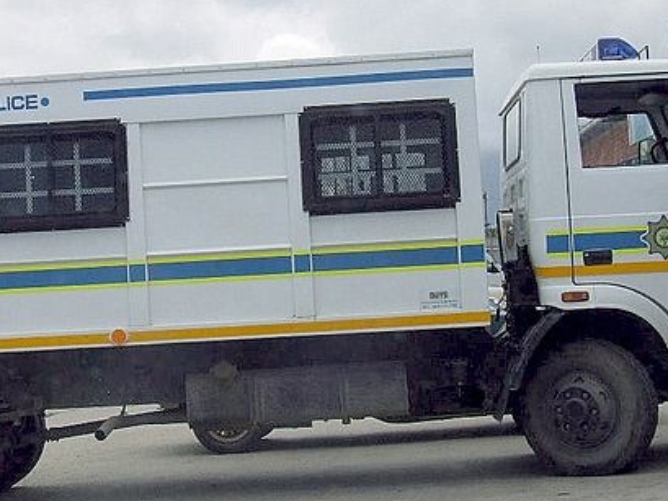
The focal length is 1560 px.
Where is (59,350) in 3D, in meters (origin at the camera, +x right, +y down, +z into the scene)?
(-1.97, 0.72, 11.17)

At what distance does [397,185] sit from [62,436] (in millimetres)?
3203

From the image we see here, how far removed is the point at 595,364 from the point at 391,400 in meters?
1.47

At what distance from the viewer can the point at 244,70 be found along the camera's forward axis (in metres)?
11.1

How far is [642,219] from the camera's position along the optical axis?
1130cm

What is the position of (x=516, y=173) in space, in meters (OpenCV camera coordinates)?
(1.39, -0.58, 11.99)

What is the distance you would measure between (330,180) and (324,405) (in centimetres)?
165

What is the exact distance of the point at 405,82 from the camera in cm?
1114

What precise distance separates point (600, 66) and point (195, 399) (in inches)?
151

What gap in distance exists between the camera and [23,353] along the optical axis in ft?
36.9

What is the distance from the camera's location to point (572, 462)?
1132 centimetres

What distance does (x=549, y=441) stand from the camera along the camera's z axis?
448 inches

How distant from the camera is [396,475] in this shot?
1251 cm

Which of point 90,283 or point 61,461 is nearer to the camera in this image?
point 90,283

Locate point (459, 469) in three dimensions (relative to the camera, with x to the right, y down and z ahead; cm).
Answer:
(100, 174, 1261)

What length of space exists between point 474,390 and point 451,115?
2086 mm

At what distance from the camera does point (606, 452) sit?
37.1 feet

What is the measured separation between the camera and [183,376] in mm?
11521

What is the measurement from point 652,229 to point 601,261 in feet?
1.41

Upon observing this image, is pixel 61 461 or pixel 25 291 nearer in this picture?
pixel 25 291

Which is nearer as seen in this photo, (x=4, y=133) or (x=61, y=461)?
(x=4, y=133)
